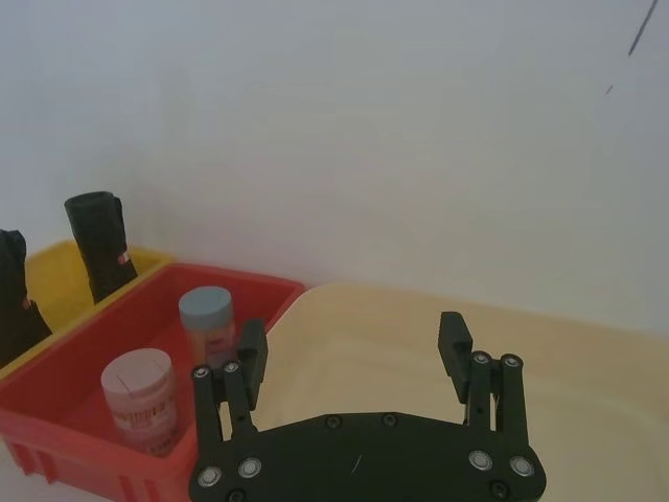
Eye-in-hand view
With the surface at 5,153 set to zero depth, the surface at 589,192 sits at -213 mm.
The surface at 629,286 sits 353 mm from the camera.
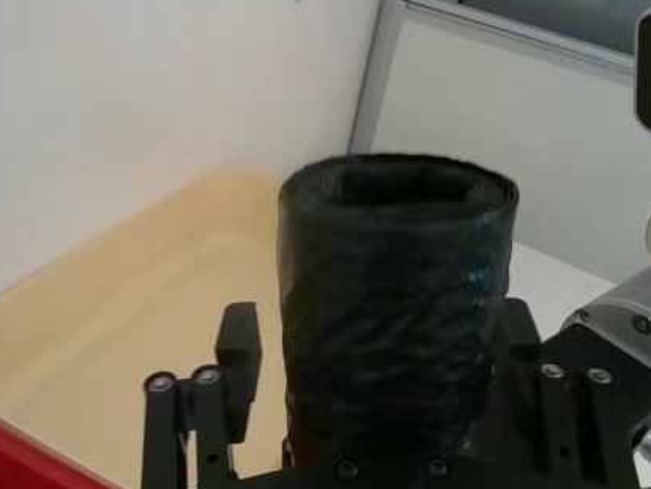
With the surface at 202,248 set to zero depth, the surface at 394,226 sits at -580 mm.
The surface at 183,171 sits 617 mm from the camera.
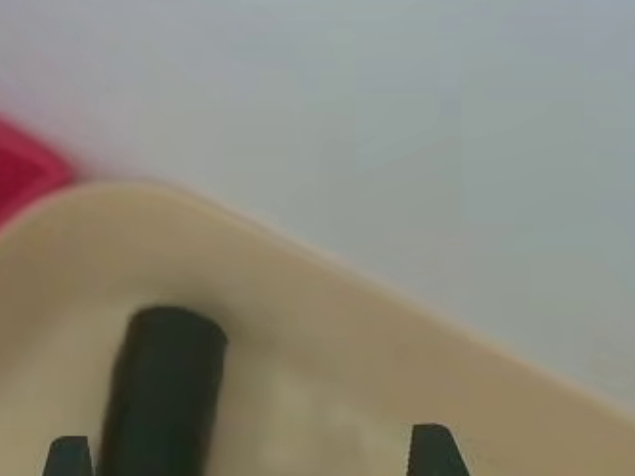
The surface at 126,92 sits 330 mm from the camera.
